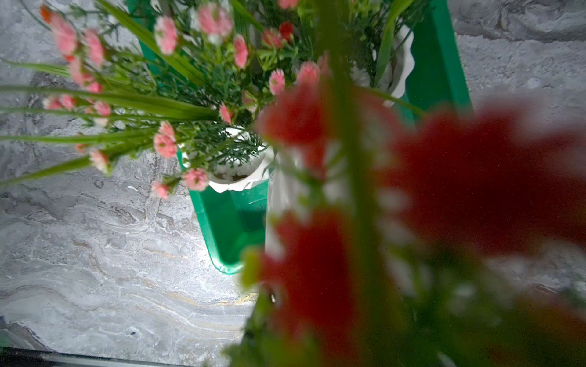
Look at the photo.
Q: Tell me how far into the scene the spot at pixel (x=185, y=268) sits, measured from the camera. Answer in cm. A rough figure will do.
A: 27 cm
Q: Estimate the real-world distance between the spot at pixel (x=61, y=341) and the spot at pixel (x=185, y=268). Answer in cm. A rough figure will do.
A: 24 cm
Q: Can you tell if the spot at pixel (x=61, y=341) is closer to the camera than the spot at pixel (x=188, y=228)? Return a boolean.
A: False
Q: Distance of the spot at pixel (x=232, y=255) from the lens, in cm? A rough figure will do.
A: 21 cm
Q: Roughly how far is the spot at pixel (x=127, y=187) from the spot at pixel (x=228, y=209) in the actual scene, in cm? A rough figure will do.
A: 15 cm
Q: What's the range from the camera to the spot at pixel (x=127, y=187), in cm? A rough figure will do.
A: 27 cm
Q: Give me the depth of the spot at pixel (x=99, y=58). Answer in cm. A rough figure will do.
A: 8 cm
